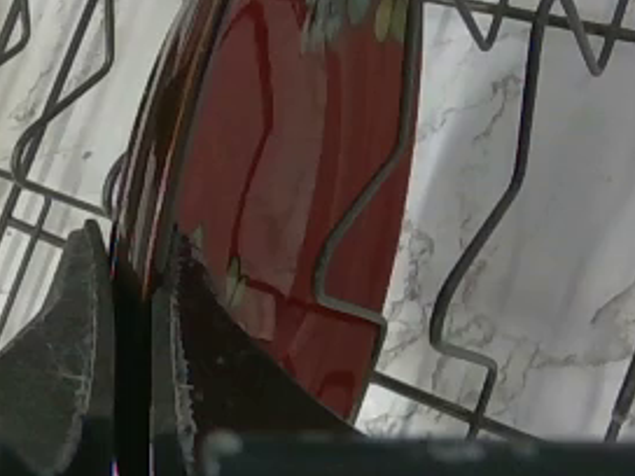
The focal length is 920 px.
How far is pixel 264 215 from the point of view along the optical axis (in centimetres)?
18.9

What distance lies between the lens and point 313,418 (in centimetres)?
8.5

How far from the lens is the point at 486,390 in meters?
0.280

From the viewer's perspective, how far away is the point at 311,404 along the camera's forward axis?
0.083 metres

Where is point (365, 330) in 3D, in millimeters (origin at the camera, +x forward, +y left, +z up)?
(246, -11, -23)

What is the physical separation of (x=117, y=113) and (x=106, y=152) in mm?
15

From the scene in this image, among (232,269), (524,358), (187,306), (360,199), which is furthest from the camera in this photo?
(524,358)

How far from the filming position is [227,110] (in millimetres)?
164

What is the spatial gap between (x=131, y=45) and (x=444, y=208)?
12.6cm

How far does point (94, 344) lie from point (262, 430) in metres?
0.027

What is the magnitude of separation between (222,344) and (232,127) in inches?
2.97

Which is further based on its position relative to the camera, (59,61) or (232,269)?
(59,61)

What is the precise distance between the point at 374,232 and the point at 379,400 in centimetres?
7.2

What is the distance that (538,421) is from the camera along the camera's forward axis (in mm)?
276

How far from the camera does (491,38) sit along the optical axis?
29.2cm

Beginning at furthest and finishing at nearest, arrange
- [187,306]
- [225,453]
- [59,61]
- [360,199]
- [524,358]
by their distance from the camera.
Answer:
[59,61] → [524,358] → [360,199] → [187,306] → [225,453]

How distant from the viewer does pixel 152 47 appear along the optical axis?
0.322m

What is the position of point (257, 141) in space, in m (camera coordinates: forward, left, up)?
(0.178, 0.012, 0.019)

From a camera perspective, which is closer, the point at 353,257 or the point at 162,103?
the point at 162,103

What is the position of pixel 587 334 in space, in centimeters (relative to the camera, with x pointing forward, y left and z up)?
(27.6, -7.3, -2.6)

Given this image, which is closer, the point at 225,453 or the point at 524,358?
the point at 225,453

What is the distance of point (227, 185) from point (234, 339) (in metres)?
0.072

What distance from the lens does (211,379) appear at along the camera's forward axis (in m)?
0.089
